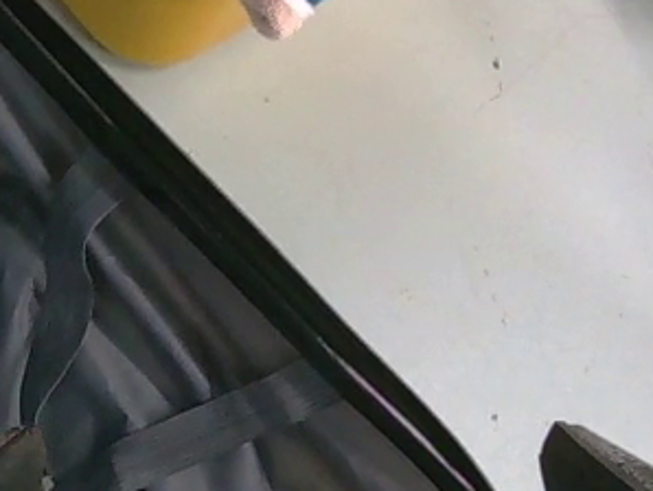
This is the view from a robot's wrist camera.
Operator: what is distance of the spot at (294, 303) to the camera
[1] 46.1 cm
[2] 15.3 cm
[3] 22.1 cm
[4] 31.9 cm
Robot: 4
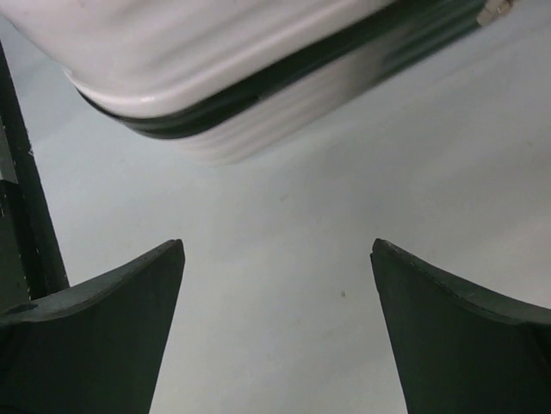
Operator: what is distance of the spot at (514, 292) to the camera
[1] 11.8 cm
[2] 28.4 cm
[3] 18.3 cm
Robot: 2
